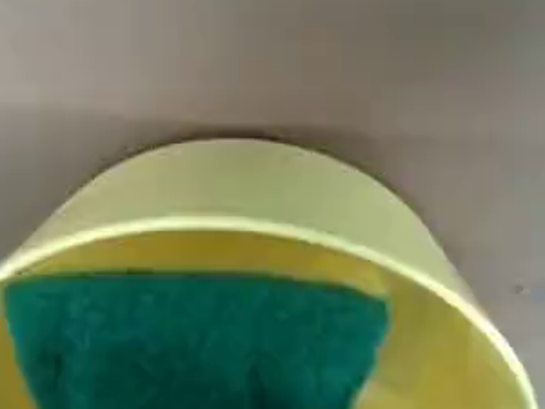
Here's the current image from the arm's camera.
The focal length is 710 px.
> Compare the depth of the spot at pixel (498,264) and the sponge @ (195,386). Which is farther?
the spot at pixel (498,264)
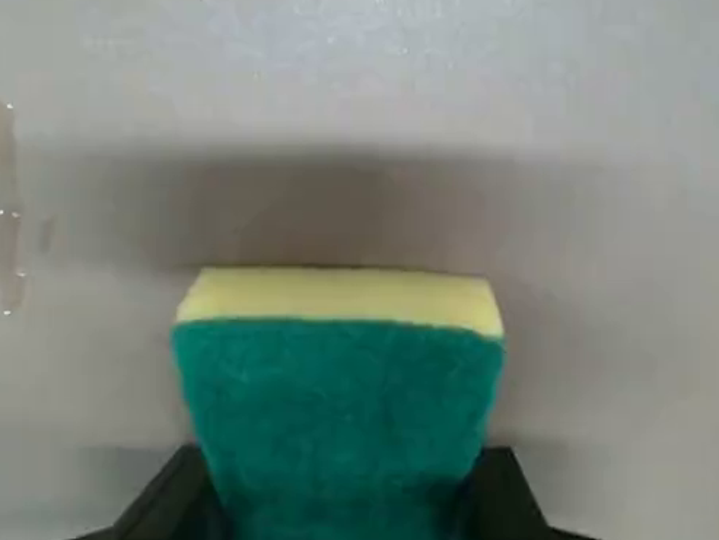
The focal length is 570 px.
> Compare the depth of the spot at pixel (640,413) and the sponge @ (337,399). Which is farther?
the spot at pixel (640,413)
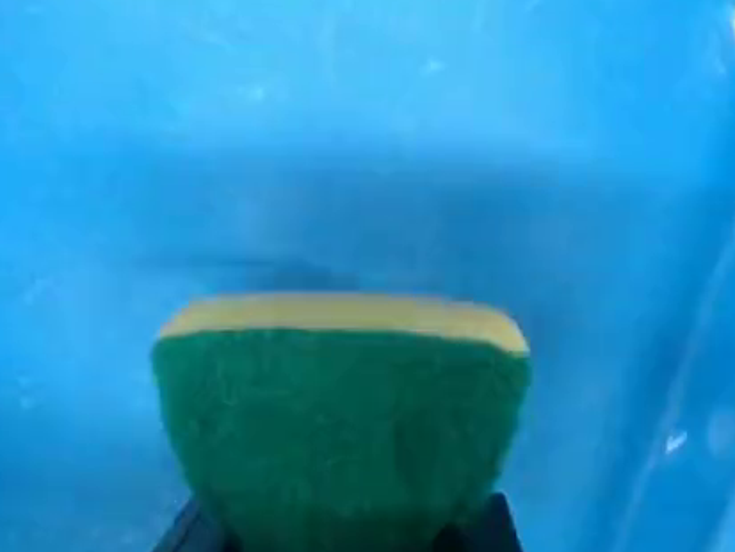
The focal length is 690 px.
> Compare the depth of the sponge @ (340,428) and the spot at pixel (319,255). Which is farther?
the spot at pixel (319,255)
